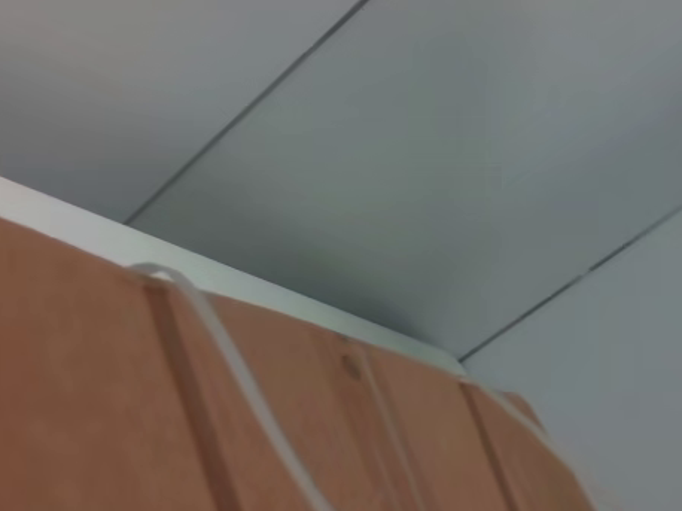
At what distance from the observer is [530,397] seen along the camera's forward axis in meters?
0.878

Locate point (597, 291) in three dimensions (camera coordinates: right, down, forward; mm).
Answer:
(239, 34, 861)

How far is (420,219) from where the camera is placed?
2.528ft

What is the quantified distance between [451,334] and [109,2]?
0.492 meters

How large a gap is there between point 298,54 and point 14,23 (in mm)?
186

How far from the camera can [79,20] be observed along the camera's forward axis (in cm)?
54.4

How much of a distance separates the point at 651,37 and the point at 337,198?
262 mm

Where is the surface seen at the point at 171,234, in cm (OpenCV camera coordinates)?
(-13.1, -1.6, 69.7)

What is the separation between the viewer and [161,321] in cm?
24.4

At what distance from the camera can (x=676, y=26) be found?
0.692 metres

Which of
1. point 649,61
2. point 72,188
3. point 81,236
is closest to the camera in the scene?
point 81,236

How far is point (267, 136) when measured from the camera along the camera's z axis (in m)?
0.662

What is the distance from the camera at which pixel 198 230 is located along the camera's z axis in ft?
2.315

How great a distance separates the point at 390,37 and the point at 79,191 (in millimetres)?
242

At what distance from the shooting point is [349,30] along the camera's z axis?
0.620m

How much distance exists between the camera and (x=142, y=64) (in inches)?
22.81

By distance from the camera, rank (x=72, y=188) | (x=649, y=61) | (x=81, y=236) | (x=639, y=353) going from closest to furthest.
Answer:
(x=81, y=236)
(x=72, y=188)
(x=649, y=61)
(x=639, y=353)

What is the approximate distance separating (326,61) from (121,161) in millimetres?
159

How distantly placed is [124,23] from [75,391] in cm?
40.0

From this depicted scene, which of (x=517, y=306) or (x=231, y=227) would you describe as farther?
(x=517, y=306)

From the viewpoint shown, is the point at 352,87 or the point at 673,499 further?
the point at 673,499

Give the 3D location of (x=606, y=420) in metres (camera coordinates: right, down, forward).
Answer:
(0.239, 0.149, 0.830)

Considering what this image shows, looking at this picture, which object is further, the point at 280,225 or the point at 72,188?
the point at 280,225
